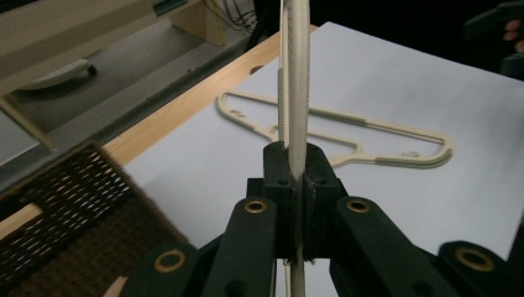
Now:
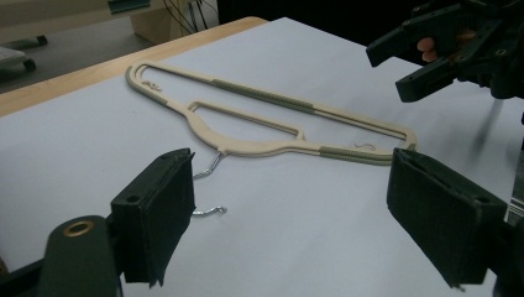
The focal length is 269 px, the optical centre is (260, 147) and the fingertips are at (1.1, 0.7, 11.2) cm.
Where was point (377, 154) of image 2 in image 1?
[420, 160]
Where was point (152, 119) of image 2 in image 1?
[246, 143]
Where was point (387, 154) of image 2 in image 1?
[428, 159]
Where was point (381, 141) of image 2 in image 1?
[423, 148]
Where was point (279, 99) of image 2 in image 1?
[338, 117]
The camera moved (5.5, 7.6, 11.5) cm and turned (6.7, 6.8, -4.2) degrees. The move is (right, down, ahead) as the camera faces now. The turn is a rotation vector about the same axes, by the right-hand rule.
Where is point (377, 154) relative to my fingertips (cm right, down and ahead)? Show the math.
Match in image 1: (420, 160)
Lens distortion: small
Corrected for the turn = (420, 160) rotated by (-6.7, -6.8, 4.2) degrees = (379, 200)
Disparity in y = 200 − 154 = 46 px
Pixels from centre = 200 − 147 = 53 px
Depth = (focal length × move down − pixels from centre × move ahead) / disparity = (269 × 7.6 − 53 × 11.5) / 46 = (2044.4 − 609.5) / 46 = 1434.9 / 46 = 31.2 cm
Right of the camera = (x − centre x) × depth / focal length = (377 − 260) × 31.2 / 269 = 13.6 cm
Down from the camera = (y − centre y) × depth / focal length = (154 − 147) × 31.2 / 269 = 0.8 cm
Offset = (right, down, depth) − fingertips = (13.6, 0.8, 31.2) − (1.1, 0.7, 11.2) = (12.5, 0.1, 20.0) cm
Is that point where the fingertips would close? no
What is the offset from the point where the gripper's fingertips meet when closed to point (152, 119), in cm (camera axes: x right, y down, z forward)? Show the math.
Match in image 1: (246, 143)
Lens distortion: small
Corrected for the turn = (246, 143) rotated by (-6.7, -6.8, 4.2) degrees = (213, 172)
Disparity in x = 213 − 152 = 61 px
Pixels from centre = 213 − 260 = -47 px
Depth = (focal length × move right − pixels from centre × move ahead) / disparity = (269 × 5.5 − (-47) × 11.5) / 61 = (1479.5 − (-540.5)) / 61 = 2020 / 61 = 33.1 cm
Right of the camera = (x − centre x) × depth / focal length = (152 − 260) × 33.1 / 269 = -13.3 cm
Down from the camera = (y − centre y) × depth / focal length = (119 − 147) × 33.1 / 269 = -3.4 cm
Offset = (right, down, depth) − fingertips = (-13.3, -3.4, 33.1) − (1.1, 0.7, 11.2) = (-14.4, -4.1, 21.9) cm
Is that point where the fingertips would close? no
